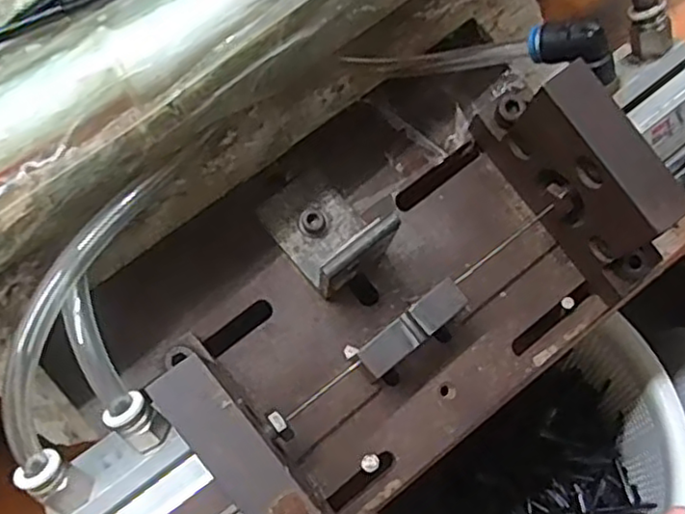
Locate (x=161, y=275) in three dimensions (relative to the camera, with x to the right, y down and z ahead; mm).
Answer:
(-76, 11, 300)

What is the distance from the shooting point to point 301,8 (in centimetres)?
23.9

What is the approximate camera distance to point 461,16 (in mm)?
345

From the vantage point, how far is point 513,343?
11.55 inches

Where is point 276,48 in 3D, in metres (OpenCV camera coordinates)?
(-0.020, -0.068, 0.241)

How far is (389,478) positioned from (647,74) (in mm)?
197

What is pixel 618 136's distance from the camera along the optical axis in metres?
0.243

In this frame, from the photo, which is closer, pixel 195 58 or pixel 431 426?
pixel 195 58

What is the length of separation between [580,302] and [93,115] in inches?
8.38

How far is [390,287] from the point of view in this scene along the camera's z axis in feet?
0.973

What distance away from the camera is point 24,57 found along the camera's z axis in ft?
0.794

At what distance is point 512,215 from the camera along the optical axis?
1.009ft

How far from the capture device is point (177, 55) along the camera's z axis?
0.225m

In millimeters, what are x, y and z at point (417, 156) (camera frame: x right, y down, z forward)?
(37, -44, 312)

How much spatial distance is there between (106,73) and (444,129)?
154 mm

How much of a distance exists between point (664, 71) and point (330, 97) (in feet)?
0.489

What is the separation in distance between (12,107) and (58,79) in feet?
0.050

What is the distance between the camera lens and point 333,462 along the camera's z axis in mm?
278

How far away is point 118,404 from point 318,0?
15.0 centimetres
